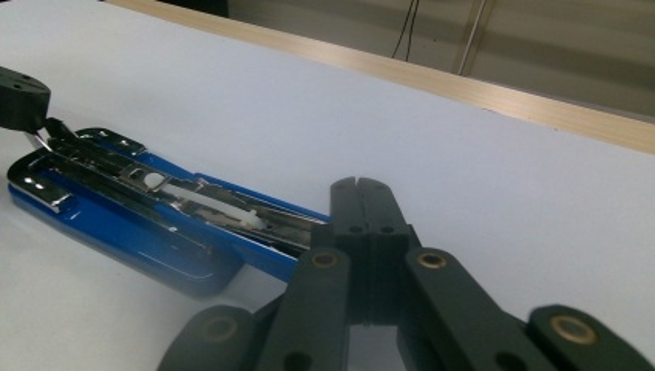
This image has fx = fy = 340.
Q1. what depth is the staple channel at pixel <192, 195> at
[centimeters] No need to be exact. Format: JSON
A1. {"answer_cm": 14}

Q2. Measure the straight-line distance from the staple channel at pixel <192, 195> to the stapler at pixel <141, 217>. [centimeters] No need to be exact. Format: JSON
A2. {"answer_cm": 3}

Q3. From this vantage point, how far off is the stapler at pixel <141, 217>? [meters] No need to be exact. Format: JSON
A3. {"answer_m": 0.15}

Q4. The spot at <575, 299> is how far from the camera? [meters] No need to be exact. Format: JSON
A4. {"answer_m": 0.15}

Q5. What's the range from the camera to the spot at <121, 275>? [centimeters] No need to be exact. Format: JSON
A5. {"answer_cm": 14}

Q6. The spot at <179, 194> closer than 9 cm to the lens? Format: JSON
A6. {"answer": false}

